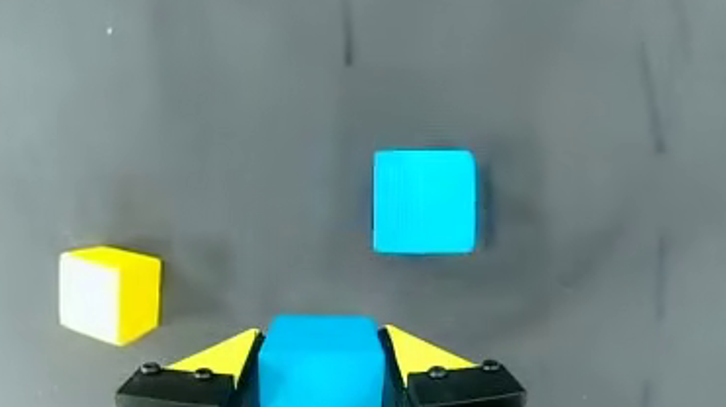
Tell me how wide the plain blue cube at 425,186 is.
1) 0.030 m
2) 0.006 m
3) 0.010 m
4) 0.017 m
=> 1
